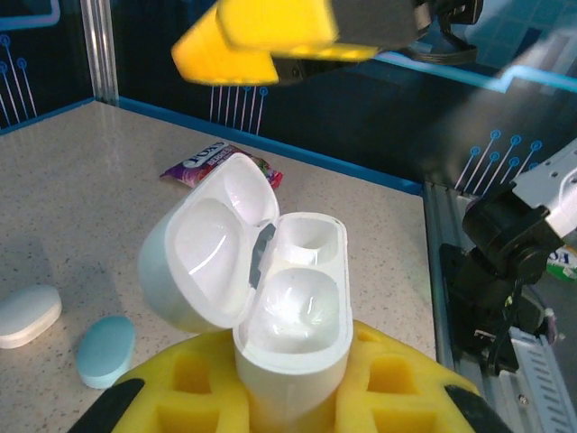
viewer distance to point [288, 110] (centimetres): 72
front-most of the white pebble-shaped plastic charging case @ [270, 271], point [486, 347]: white pebble-shaped plastic charging case @ [270, 271]
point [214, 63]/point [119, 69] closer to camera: point [214, 63]
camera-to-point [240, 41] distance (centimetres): 12
